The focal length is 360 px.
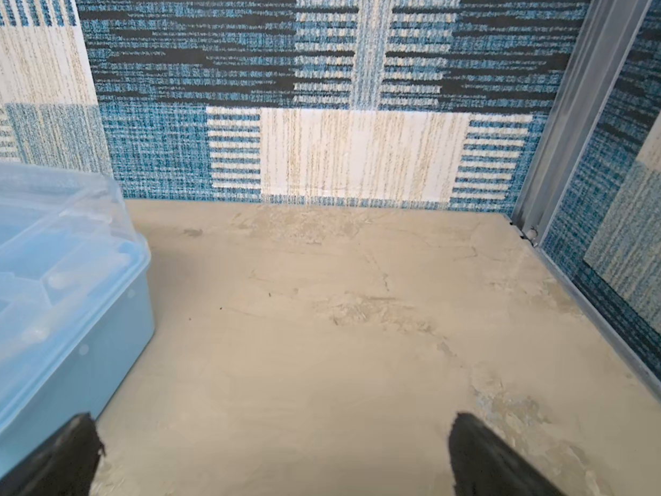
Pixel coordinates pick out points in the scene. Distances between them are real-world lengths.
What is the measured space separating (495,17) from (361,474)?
429 millimetres

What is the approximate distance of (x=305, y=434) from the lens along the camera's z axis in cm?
23.3

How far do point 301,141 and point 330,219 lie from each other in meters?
0.106

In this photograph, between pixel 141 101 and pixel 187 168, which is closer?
pixel 141 101

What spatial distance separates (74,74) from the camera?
400 mm

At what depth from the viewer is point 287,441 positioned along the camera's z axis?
228 millimetres

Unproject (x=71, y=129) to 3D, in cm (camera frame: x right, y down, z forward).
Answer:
(-34.7, -14.8, 43.2)

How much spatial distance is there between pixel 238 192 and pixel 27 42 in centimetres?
30.8

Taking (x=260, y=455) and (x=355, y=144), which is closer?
(x=260, y=455)

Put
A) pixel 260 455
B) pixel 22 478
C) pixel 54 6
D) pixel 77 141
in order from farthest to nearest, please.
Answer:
pixel 77 141, pixel 54 6, pixel 260 455, pixel 22 478

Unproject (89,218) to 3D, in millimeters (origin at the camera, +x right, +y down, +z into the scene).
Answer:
(-151, -17, 204)

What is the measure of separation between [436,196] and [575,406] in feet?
0.944

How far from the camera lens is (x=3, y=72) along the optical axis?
390 mm

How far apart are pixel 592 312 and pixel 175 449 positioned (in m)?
0.421

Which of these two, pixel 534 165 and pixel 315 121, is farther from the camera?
pixel 534 165

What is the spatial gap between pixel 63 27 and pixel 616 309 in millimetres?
666

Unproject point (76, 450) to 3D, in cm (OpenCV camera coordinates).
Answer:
(-6.0, 4.4, 7.8)

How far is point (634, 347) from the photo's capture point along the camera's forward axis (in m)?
0.391

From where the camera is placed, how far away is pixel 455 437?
101mm

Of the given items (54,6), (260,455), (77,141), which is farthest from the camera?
(77,141)

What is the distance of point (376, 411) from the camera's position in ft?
0.830

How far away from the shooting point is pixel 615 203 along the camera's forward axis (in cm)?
41.5

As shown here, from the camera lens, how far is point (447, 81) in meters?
0.440
